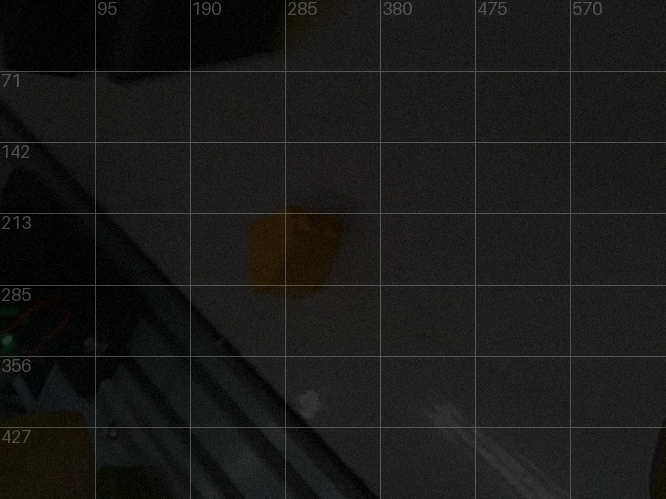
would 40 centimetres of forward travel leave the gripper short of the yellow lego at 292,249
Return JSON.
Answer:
{"answer": false}
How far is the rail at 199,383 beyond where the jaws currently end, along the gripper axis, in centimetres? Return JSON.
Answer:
{"answer_cm": 22.3}
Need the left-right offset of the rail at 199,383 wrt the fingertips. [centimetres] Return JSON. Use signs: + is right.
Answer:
{"right_cm": -8.8}
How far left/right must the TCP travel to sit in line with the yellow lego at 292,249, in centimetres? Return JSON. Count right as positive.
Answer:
{"right_cm": -3.3}
